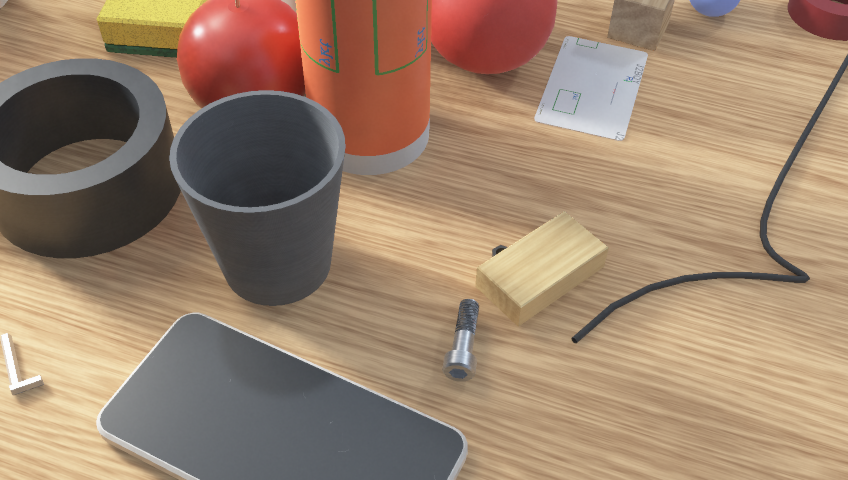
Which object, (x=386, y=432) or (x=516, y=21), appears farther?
(x=516, y=21)

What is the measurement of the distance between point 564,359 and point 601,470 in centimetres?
5.9

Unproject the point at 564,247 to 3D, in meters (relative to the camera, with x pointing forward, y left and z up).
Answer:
(0.480, -0.071, -0.004)

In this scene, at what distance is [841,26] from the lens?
2.000ft

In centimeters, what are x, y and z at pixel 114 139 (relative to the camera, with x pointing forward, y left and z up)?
(55.1, 17.9, 5.8)

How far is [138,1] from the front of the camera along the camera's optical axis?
594 millimetres

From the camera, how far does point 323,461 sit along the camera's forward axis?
41.1cm

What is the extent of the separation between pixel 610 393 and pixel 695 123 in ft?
0.655

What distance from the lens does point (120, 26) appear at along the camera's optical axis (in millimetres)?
585

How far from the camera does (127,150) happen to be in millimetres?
477

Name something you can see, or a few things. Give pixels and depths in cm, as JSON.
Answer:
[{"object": "hex key", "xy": [14, 368], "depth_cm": 44.4}, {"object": "phone", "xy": [266, 416], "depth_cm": 42.5}]

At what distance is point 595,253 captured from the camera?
477 millimetres

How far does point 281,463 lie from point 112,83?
235 mm

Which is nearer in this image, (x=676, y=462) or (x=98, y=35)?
(x=676, y=462)

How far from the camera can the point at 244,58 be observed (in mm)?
507

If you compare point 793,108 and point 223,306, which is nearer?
point 223,306

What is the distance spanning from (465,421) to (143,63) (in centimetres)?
31.8

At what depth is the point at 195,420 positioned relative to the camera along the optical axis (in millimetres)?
424
